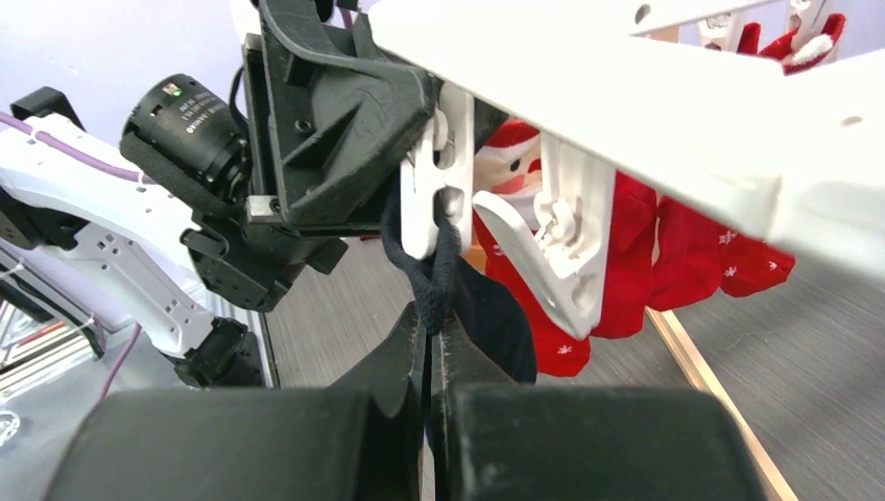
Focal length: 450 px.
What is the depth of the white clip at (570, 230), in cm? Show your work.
Physical size: about 2.7 cm
Opposite edges: (515, 269), (612, 201)
Size in the image = sqrt((612 - 515)^2 + (269 - 201)^2) = 118 px
Distance = focal length * physical size / size in the image = 450 * 2.7 / 118 = 10.3 cm
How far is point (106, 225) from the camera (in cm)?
34.0
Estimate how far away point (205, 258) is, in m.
0.307
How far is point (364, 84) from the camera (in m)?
0.145
